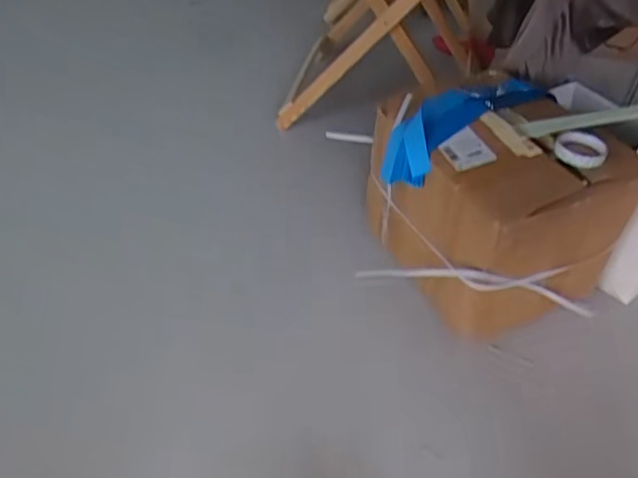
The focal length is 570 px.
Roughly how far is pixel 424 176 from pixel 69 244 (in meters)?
1.215

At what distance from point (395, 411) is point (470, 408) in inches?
8.06

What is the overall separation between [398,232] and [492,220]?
367 millimetres

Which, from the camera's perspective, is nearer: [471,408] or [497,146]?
[497,146]

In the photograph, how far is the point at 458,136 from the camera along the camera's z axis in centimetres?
105.9

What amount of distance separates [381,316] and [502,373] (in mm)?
281

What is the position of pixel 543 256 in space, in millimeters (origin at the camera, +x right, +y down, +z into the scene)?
(396, 30, 1007)

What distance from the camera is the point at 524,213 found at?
3.047ft

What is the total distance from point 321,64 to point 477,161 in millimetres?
1172

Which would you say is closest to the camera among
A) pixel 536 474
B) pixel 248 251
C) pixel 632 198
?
pixel 632 198

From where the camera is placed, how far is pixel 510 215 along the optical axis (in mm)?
925

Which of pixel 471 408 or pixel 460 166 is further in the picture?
pixel 471 408

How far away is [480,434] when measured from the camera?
3.826 feet

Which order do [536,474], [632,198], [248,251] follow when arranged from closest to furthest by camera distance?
[632,198], [536,474], [248,251]

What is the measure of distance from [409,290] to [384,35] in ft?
2.480

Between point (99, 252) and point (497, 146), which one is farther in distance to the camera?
point (99, 252)

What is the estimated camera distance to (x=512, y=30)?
75.43 inches

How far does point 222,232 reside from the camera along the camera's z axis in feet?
5.088

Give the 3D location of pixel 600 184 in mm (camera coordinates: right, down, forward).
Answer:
(471, -91, 961)

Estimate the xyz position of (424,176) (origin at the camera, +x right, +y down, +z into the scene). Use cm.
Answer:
(19.4, -11.4, 104.5)

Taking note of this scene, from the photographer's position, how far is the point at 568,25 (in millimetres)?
1295

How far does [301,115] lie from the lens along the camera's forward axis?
170.2 cm

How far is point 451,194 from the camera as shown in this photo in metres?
0.978
